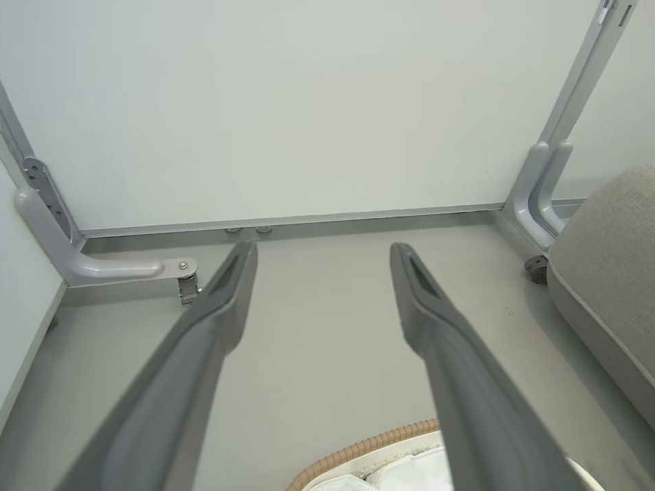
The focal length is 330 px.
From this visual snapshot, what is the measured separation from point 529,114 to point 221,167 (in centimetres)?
62.7

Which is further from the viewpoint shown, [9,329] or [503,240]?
[503,240]

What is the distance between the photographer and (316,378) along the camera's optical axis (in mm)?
545

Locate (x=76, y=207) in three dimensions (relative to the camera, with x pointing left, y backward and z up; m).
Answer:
(0.493, -0.627, 0.075)

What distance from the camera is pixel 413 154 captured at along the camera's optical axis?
0.70 m

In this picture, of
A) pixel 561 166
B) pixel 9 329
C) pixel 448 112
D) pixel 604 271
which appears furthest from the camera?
pixel 561 166

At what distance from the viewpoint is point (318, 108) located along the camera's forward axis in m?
0.60

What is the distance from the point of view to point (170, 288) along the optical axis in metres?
0.67

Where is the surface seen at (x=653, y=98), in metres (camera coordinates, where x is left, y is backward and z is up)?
(-0.710, -0.720, 0.321)

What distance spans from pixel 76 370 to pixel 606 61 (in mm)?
1121

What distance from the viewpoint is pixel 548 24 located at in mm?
584

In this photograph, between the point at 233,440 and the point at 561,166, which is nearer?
the point at 233,440

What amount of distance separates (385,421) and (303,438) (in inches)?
5.03

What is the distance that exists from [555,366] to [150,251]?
85.1cm

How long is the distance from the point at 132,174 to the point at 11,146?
18.7cm

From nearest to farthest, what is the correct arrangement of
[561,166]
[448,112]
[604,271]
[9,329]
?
[9,329]
[604,271]
[448,112]
[561,166]

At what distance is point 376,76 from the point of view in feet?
1.92

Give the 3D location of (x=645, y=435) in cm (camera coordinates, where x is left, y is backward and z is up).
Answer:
(-49.9, -49.4, -29.7)

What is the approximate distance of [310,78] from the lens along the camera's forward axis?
0.57 metres

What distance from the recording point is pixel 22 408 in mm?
466

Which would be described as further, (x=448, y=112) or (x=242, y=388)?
(x=448, y=112)

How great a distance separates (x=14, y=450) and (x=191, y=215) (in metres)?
0.48

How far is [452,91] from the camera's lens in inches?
24.77
